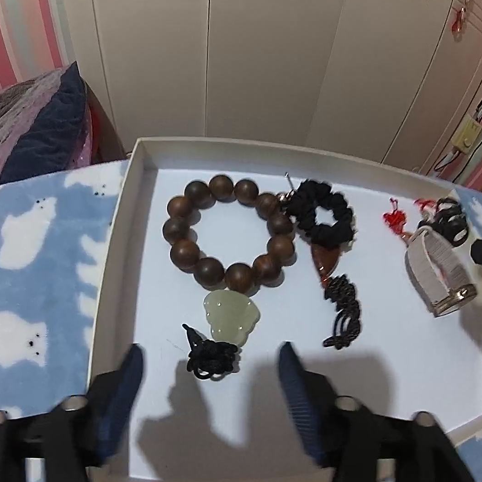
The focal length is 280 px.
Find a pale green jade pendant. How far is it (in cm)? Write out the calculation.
Pixel: (231, 312)
Endpoints: (205, 310), (255, 324)
Apparent size = sqrt((255 - 205)^2 + (324 - 310)^2) = 52 px
True size ≈ 3.2 cm
Depth = focal length * true size / apparent size = 280 * 3.2 / 52 = 17.2 cm
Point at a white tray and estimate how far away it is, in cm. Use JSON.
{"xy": [208, 442], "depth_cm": 14.6}
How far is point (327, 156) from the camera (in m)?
0.21
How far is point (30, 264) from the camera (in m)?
0.18
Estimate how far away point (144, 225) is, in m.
0.20
